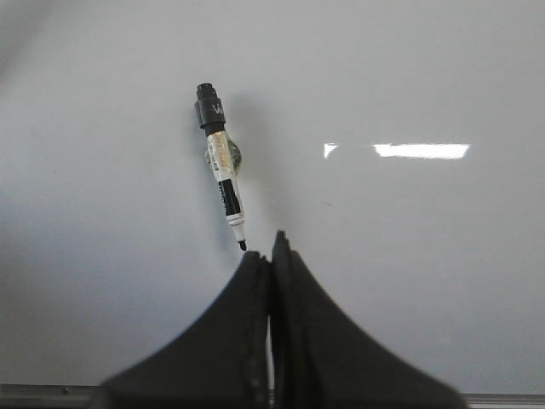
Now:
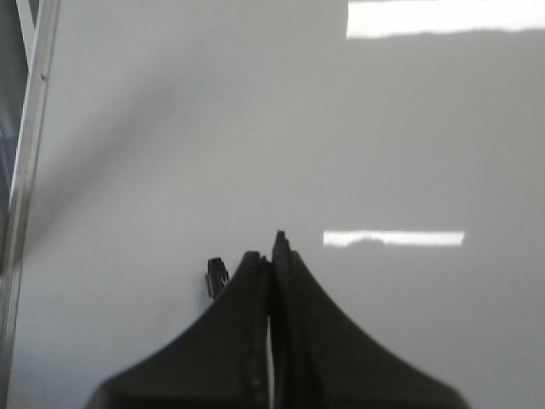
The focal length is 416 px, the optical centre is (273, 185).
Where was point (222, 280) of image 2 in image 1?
[214, 108]
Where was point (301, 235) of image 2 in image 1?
[302, 61]
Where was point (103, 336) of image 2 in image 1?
[87, 171]
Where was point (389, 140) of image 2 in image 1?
out of view
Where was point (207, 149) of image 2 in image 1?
out of view
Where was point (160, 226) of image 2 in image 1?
[142, 52]
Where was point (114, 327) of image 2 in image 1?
[98, 162]
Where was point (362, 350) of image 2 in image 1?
on the gripper
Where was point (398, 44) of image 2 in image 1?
out of view
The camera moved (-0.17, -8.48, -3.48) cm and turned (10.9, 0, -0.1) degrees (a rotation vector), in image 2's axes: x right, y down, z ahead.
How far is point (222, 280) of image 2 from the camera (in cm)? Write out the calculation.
Match in image 1: (214, 108)
Lens distortion: small
With the camera's turn undone = (214, 108) rotated by (-10.9, 0, 0.1) degrees = (215, 188)
Disparity in y = 188 - 280 = -92 px
Pixels from centre = 188 - 185 = 3 px
Depth = (focal length * move down - pixels from centre * move ahead) / disparity = (416 * (-8.48) - 3 * (-3.48)) / (-92) = (-3527.68 - (-10.44)) / (-92) = -3517.24 / (-92) = 38.2 cm
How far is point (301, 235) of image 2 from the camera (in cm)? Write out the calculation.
Match in image 1: (302, 61)
Lens distortion: small
With the camera's turn undone = (302, 61) rotated by (-10.9, 0, 0.1) degrees = (301, 144)
Disparity in y = 144 - 235 = -91 px
Pixels from centre = 144 - 185 = -41 px
Depth = (focal length * move down - pixels from centre * move ahead) / disparity = (416 * (-8.48) - (-41) * (-3.48)) / (-91) = (-3527.68 - 142.68) / (-91) = -3670.36 / (-91) = 40.3 cm
